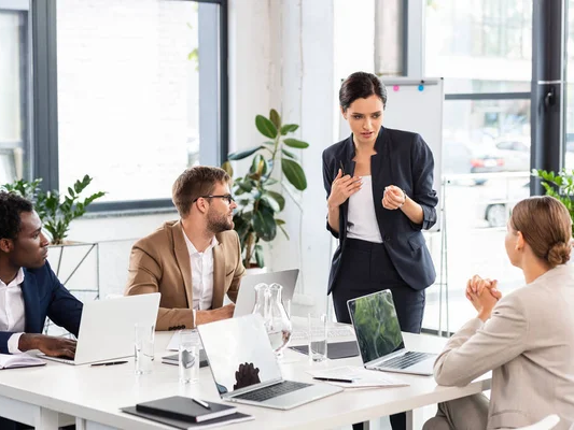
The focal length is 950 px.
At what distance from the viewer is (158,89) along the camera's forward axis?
21.3 ft

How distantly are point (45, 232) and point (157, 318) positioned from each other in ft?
8.65

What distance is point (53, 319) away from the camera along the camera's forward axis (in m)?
3.38

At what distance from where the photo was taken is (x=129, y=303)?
2886 millimetres

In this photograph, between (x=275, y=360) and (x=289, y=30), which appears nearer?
(x=275, y=360)

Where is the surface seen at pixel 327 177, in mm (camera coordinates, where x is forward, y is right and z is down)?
(3924, 169, -154)

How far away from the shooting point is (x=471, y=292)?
2.87m

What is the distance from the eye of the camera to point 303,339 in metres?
3.31

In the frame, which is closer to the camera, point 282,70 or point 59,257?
point 59,257

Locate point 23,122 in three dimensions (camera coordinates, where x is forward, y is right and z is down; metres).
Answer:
(5.87, -1.64, -0.58)

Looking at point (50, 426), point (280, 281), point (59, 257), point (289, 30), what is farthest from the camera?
point (289, 30)

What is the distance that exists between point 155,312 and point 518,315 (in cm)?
113

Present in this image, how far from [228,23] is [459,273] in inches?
93.5

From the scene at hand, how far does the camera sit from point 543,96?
19.5 feet

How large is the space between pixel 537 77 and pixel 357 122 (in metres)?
2.62

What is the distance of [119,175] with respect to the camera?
635 centimetres

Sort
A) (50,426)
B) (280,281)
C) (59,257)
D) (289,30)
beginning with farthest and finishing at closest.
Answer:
1. (289,30)
2. (59,257)
3. (280,281)
4. (50,426)

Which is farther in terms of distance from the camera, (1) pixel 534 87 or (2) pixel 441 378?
(1) pixel 534 87

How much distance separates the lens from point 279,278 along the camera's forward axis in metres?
3.31

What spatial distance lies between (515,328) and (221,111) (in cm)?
446

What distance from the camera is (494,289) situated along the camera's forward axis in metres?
2.83

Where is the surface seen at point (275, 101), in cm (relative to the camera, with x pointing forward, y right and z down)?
(677, -8, -81)

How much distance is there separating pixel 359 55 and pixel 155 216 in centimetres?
174
